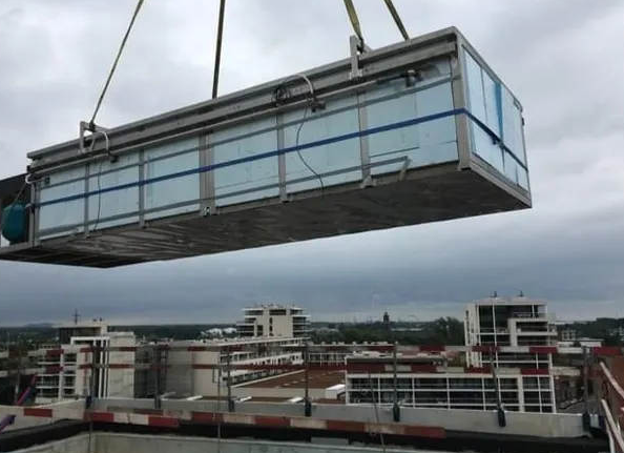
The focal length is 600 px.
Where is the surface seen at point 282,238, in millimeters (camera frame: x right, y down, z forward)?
(-435, 167, 8686)

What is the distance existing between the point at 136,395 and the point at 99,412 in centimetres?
454

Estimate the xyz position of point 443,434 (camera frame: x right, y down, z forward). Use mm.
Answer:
(1397, 2203, 6328)

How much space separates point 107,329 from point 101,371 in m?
38.6

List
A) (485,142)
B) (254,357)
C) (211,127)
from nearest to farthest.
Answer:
(485,142), (211,127), (254,357)

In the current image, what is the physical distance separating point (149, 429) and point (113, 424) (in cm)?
60

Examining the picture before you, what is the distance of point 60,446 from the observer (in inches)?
311

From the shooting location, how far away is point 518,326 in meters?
48.2

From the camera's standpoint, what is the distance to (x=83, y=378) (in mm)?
10612

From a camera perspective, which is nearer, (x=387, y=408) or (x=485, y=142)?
(x=485, y=142)

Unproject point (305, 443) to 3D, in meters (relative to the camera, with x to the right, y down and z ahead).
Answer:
(-0.08, 2.64, 7.30)

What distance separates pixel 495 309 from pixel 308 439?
4652 cm

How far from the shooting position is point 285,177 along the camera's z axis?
6.66 meters

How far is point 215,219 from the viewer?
727 centimetres

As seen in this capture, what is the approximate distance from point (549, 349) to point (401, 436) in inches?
79.4

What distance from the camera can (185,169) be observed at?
7.41 meters

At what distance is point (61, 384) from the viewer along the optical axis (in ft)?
47.0

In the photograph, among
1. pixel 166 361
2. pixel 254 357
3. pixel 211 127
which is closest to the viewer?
pixel 211 127

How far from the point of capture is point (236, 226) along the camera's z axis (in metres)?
7.70

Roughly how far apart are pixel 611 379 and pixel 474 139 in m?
2.42

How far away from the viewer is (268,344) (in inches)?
358

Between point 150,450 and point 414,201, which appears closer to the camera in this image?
point 414,201

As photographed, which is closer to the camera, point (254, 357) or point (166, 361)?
point (166, 361)
